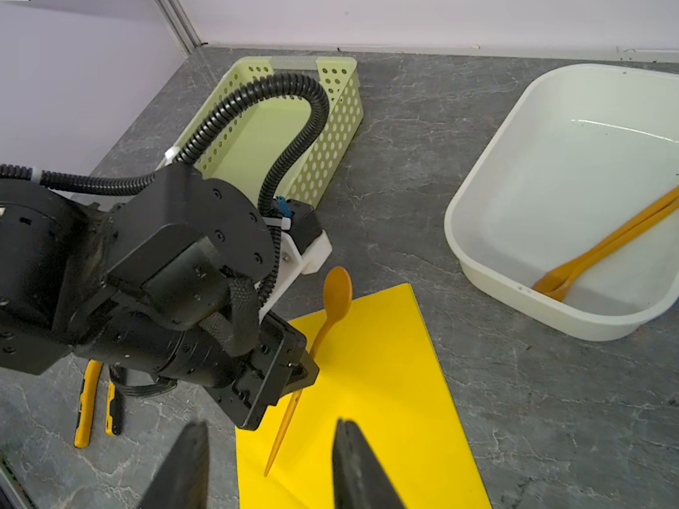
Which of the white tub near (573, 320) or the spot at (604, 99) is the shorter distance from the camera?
The white tub near (573, 320)
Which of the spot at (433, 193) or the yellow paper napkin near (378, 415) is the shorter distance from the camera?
The yellow paper napkin near (378, 415)
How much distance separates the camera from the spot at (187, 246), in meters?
Roughly 0.189 m
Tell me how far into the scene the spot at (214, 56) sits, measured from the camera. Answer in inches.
Roughly 31.4 in
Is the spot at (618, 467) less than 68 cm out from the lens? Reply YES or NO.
YES
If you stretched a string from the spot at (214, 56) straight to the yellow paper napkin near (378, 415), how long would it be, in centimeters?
Roughly 70.3 cm
